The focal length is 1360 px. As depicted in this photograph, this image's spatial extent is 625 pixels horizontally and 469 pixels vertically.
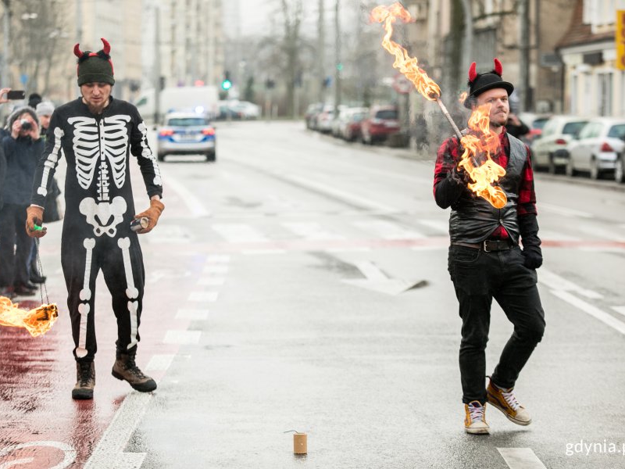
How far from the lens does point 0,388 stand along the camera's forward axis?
308 inches

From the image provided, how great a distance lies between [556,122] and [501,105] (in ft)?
106

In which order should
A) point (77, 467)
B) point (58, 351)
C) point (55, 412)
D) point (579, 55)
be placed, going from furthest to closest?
1. point (579, 55)
2. point (58, 351)
3. point (55, 412)
4. point (77, 467)

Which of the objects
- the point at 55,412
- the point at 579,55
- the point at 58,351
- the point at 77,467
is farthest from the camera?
the point at 579,55

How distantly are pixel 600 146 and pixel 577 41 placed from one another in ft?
61.2

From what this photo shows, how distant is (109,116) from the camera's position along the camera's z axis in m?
7.60

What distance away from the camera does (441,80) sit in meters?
18.5

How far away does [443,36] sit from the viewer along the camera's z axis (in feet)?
174

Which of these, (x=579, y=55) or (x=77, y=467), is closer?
(x=77, y=467)

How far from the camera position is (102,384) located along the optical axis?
26.2 ft

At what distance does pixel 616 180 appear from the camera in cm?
3232

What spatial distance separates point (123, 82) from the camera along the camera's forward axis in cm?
6901

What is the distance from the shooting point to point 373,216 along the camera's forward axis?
21833mm

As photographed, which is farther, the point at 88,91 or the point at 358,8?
the point at 358,8

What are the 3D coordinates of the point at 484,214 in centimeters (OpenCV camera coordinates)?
(85, -10, 676)

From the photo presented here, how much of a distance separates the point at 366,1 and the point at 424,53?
4.02ft

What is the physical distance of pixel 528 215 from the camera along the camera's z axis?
6904 millimetres

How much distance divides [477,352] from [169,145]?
3553cm

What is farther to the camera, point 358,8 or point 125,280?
point 358,8

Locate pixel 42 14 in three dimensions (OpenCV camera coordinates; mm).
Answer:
(-11603, -9453, 58472)

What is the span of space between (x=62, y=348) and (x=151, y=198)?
193 cm

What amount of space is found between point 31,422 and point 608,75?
44.5 m

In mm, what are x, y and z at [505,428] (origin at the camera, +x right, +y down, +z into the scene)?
(978, 982, 6896)
